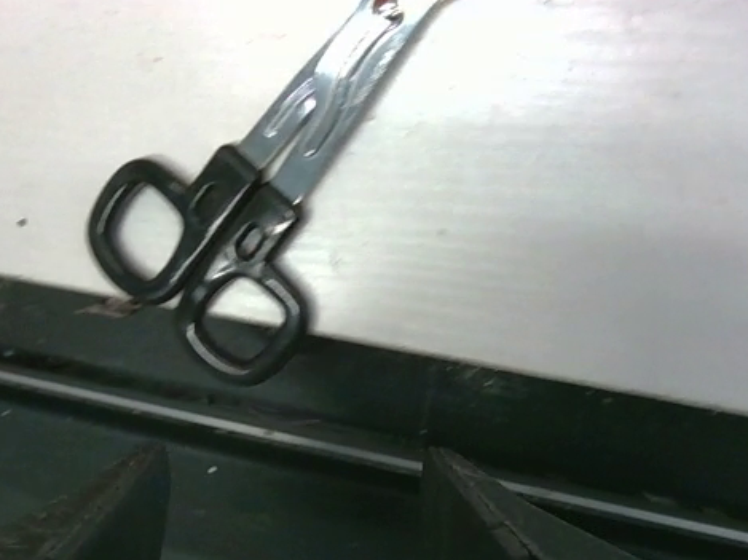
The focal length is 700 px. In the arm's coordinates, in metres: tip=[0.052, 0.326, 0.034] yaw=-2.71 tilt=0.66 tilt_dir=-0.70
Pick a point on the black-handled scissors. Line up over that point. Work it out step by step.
Black-handled scissors: pixel (235, 206)
Spot straight below the gripper: (339, 406)
Offset right in the picture ≈ -0.022 m
Offset up in the picture ≈ 0.052 m
Picture right, in the arm's axes = (cos(yaw), sin(yaw)) = (cos(-2.71), sin(-2.71)) = (-0.908, -0.418)
Picture up, in the arm's axes = (-sin(yaw), cos(yaw)) = (0.418, -0.908)
Move = offset right × picture right + offset up × picture up = -0.022 × (-0.908, -0.418) + 0.052 × (0.418, -0.908) = (0.042, -0.038) m
Target = tip + move = (0.052, 0.326) + (0.042, -0.038) = (0.094, 0.288) m
Length of the move = √(0.042² + (-0.038)²) = 0.057 m
Lined up to begin with (within 0.02 m)? 0.057 ≥ 0.02, so no
